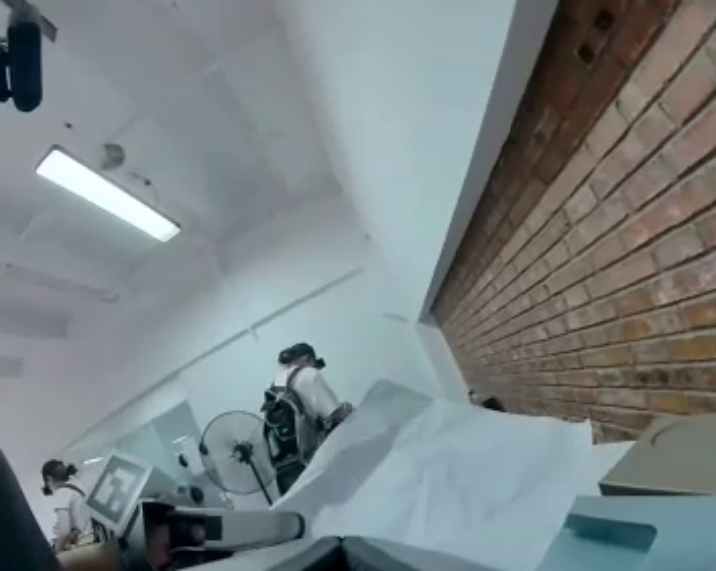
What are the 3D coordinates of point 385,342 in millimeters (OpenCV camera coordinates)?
(250, 506, 2736)

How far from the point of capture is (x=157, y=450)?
2.801 meters

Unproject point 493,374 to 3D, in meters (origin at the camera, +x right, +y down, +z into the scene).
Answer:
(0.775, 0.477, 1.613)

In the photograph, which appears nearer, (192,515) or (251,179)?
(192,515)

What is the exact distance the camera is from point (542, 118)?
2.037 feet

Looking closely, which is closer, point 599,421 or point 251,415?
point 599,421

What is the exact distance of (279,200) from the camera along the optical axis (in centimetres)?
312.0

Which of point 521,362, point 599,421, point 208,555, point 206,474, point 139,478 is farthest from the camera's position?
point 206,474

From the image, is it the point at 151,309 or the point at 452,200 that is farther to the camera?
the point at 151,309

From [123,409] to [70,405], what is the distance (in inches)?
41.71

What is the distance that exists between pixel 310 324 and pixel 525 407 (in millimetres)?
2060

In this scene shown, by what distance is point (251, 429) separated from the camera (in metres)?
2.647

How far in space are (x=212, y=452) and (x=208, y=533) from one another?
3.193 meters

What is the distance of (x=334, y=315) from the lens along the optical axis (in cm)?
287.9

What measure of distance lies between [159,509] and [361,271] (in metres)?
2.792

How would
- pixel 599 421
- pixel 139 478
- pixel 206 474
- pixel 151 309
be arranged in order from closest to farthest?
pixel 139 478
pixel 599 421
pixel 206 474
pixel 151 309

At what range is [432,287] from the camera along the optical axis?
5.880 feet

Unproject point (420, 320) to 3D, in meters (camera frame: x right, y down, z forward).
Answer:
(0.510, 0.273, 2.504)

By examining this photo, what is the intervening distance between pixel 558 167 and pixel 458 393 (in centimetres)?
209.2

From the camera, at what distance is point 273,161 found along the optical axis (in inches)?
103.51

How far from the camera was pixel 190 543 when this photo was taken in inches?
6.31

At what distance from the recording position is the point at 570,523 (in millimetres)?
256

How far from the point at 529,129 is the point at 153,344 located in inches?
146.76
